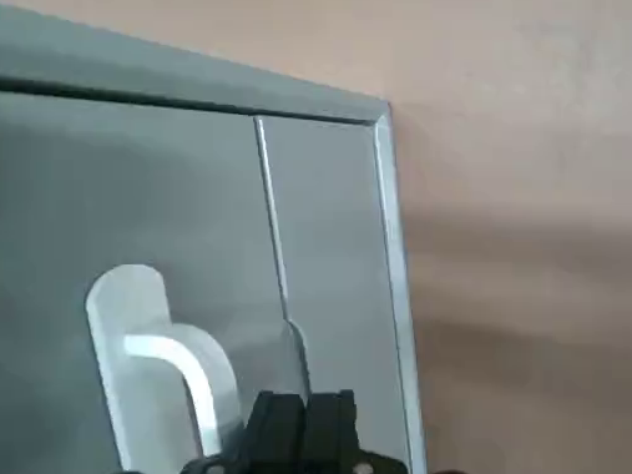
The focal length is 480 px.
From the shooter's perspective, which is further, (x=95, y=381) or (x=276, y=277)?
(x=276, y=277)

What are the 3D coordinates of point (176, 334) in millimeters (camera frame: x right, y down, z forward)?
(-42, 29, 145)

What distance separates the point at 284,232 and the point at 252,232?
0.027m

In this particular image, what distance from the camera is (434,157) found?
0.352 metres

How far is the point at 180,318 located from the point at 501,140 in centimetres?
25.3

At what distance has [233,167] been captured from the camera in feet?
0.680

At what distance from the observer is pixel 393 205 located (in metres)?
0.361

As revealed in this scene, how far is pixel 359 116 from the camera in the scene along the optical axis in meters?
0.323

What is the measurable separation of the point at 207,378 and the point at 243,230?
0.281 ft

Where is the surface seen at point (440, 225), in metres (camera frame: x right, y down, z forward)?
(0.093, -0.009, 0.357)

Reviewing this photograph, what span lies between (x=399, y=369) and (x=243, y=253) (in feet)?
0.701

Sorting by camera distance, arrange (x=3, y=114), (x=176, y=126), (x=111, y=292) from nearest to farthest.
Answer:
1. (x=3, y=114)
2. (x=111, y=292)
3. (x=176, y=126)

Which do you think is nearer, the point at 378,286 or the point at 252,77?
the point at 252,77

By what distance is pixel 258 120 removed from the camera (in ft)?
0.746

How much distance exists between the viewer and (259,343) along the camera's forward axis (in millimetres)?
215

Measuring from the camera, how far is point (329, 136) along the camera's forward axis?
29.3 centimetres

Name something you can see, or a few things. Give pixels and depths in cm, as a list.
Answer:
- silver handle (178, 364): 13.9 cm

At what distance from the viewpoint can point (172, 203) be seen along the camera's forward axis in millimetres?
175
